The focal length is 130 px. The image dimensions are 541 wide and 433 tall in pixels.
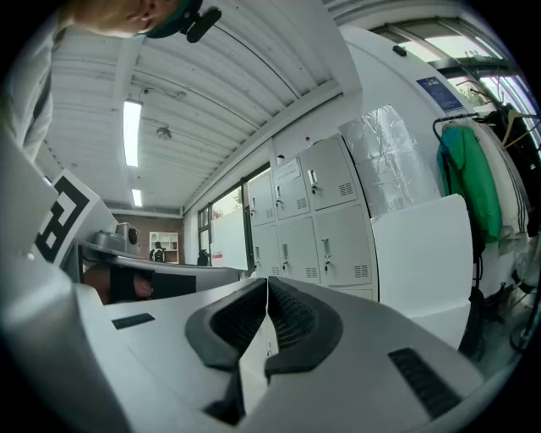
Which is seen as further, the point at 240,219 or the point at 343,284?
the point at 240,219

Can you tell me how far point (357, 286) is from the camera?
21.49 inches

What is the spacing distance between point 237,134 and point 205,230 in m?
2.861

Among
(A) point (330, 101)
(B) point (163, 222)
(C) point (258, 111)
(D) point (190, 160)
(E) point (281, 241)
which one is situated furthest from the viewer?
(B) point (163, 222)

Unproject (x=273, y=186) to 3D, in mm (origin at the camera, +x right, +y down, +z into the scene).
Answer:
(35, -220, 1024)

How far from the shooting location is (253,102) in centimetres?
134.7

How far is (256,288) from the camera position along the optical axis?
0.094 metres

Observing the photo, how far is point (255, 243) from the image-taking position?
3.576ft

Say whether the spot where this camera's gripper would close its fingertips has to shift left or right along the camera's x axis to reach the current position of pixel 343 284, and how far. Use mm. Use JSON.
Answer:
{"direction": "right", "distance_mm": 418}

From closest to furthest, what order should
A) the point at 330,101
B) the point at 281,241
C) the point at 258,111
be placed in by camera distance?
the point at 281,241, the point at 330,101, the point at 258,111

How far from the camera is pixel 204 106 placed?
1228mm

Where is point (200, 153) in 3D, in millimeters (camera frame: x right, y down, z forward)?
(-1259, -1106, 2065)

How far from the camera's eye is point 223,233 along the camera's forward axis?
293.6 cm

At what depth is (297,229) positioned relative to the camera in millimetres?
839

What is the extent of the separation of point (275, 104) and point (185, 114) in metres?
1.220

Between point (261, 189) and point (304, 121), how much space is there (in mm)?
1141

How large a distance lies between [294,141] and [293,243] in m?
1.290

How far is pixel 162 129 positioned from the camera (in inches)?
40.91

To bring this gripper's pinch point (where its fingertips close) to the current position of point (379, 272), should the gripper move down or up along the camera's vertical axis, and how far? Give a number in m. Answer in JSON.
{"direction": "down", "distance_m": 0.234}

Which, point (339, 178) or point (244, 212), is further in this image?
point (244, 212)

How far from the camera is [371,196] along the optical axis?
2.011 feet

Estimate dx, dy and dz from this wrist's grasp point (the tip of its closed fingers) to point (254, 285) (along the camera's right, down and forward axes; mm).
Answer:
(-5, 6, -10)

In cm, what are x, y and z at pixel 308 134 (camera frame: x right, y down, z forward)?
(47.5, -93.7, 134.6)

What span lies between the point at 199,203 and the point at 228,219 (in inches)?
57.39

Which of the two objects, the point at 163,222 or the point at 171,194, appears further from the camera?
the point at 163,222

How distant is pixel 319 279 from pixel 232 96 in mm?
2047

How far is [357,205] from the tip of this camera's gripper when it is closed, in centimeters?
69.9
